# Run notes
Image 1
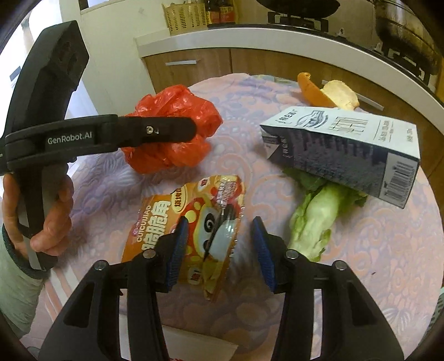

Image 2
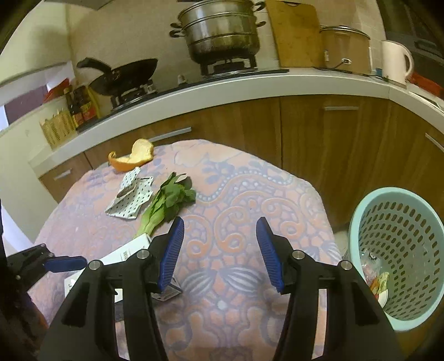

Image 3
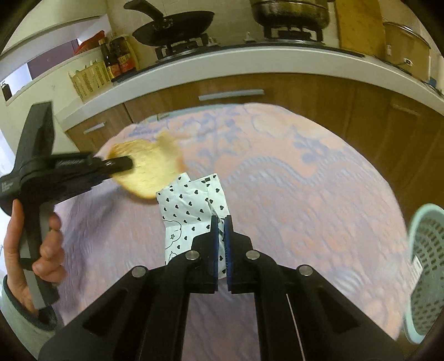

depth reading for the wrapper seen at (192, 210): 5.9 inches.
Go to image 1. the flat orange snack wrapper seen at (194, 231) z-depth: 4.9 inches.
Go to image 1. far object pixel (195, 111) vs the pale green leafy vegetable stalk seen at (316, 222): Pixel (195, 111).
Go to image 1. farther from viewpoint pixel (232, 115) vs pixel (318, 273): Pixel (232, 115).
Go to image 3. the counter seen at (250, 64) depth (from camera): 10.9 inches.
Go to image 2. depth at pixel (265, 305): 4.3 inches.
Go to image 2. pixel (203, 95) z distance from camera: 13.8 inches.
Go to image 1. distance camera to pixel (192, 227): 4.9 inches.
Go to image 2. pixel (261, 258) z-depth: 5.7 inches.
